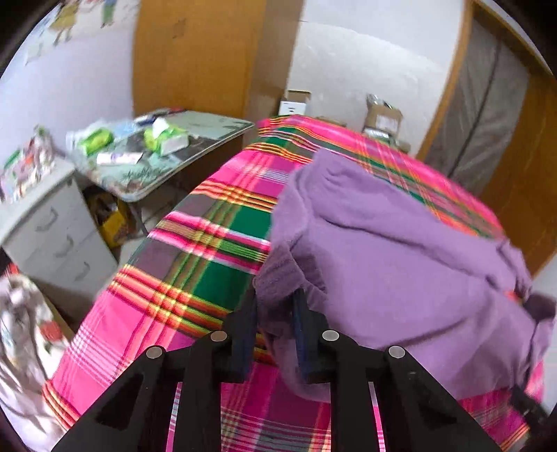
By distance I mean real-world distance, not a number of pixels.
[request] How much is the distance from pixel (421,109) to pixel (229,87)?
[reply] The distance is about 112.1 cm.
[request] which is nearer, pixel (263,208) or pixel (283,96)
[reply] Pixel (263,208) is closest.
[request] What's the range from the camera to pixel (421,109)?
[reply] Maybe 92.0 cm.
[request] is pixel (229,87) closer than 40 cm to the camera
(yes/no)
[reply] no
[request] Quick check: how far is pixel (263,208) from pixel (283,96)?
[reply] approx 129.9 cm
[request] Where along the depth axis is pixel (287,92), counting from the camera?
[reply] Around 116.8 cm.
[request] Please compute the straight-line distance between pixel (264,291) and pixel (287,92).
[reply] I'd say 144.3 cm.
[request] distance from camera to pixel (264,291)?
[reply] I'd say 12.1 cm.
